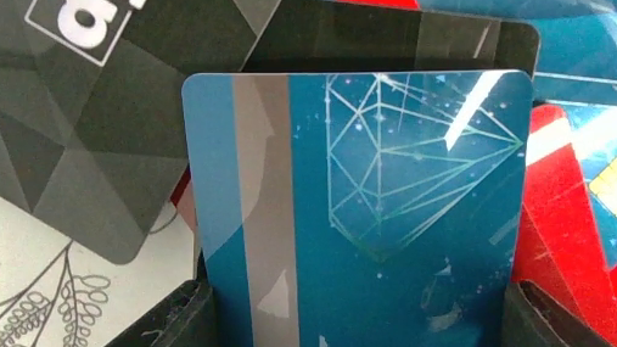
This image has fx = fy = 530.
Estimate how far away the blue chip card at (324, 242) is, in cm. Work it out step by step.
Physical size ≈ 5.1 cm
Opposite edges: (202, 244), (514, 240)
Size in pixels = √((514 − 202)² + (244 − 240)²) = 312 px
Distance = focal length × physical size ÷ size in pixels = 530 × 5.1 ÷ 312 = 8.7 cm
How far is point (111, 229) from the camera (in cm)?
8.9
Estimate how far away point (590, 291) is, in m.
0.096
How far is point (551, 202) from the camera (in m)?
0.092
